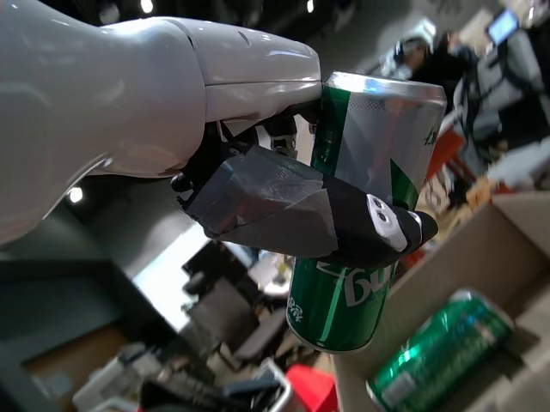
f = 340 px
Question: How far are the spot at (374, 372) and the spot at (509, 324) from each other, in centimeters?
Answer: About 13.1 cm apart.

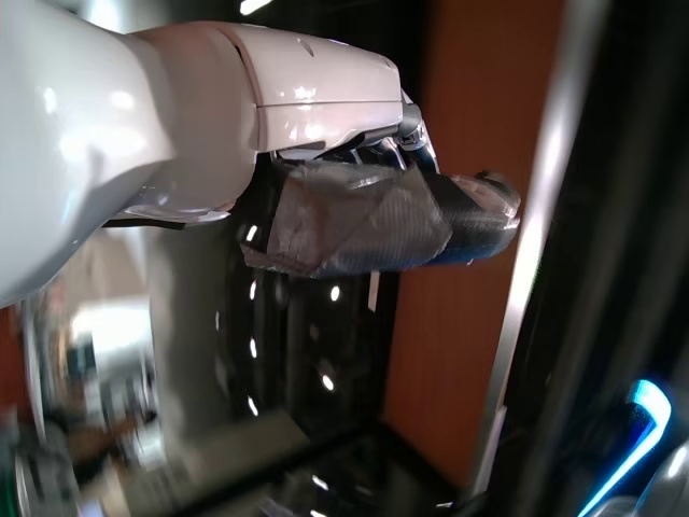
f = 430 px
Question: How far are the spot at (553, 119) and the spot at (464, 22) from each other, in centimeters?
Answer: About 22.5 cm apart.

